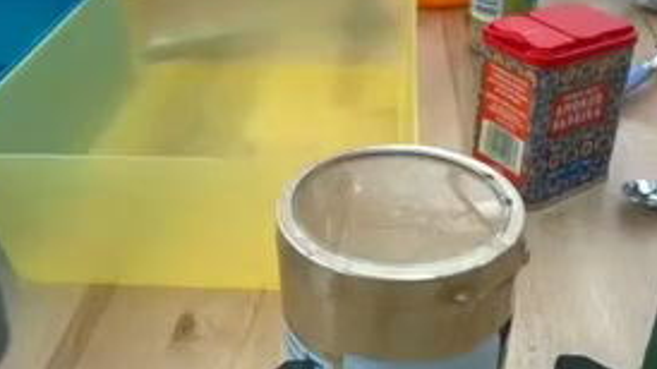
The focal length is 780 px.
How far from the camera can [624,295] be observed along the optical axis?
32.3cm

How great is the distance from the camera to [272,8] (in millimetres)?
517

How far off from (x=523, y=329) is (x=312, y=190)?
6.09 inches

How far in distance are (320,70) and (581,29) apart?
208 mm

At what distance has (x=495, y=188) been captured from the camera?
0.622 feet

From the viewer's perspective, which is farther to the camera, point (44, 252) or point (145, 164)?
point (44, 252)

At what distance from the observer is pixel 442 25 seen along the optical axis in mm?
590

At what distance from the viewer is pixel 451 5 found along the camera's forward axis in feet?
2.032

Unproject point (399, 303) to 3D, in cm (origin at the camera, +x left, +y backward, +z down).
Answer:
(-1.5, -16.4, 2.5)

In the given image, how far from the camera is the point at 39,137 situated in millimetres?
385

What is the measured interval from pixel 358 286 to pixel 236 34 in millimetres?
391

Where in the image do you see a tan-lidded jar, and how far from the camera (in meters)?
(394, 355), 0.171 meters

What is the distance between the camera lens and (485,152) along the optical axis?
0.392m

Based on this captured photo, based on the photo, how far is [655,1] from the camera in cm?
60.6

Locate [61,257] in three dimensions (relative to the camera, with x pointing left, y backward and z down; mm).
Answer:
(111, -328, 31)

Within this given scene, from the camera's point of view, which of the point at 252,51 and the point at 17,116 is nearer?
the point at 17,116

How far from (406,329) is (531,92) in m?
0.206

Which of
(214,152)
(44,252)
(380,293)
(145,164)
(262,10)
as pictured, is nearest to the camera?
(380,293)
